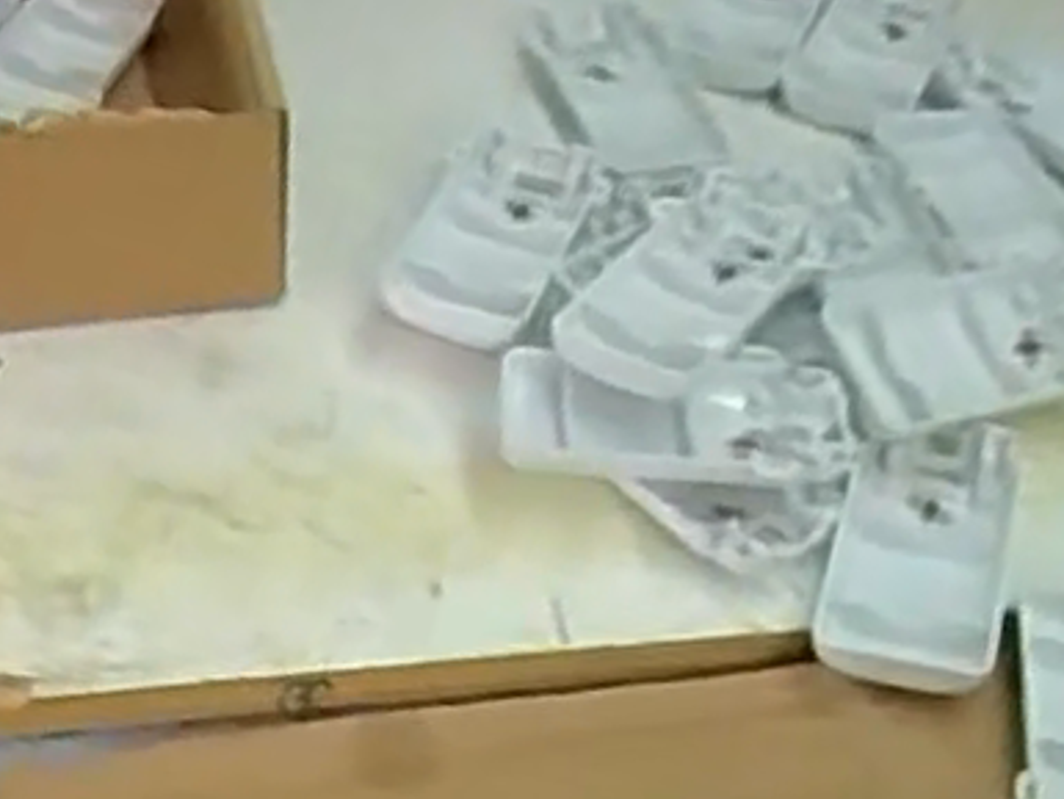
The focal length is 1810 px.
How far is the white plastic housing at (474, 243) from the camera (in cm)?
56.7
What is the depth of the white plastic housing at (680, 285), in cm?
53.4
